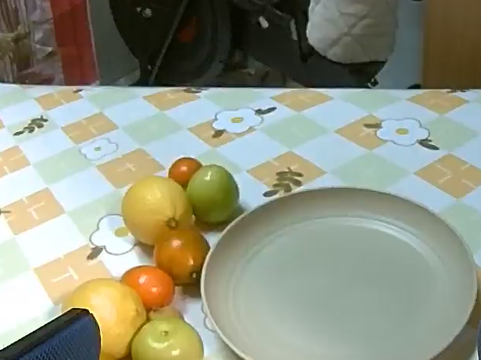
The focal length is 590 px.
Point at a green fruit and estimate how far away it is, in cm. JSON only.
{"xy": [165, 350], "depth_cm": 34.4}
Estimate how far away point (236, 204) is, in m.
0.50
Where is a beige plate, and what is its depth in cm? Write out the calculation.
Position in the image: (330, 286)
Edges: (201, 287), (476, 287)
Size in pixels = 476 - 201 = 275 px
Real size ≈ 19.4 cm
Depth = focal length · real size / size in pixels = 590 · 19.4 / 275 = 41.6 cm
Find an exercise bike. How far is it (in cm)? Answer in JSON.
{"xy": [196, 1], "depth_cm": 142.1}
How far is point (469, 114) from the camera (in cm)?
63.1
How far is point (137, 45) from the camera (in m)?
1.65
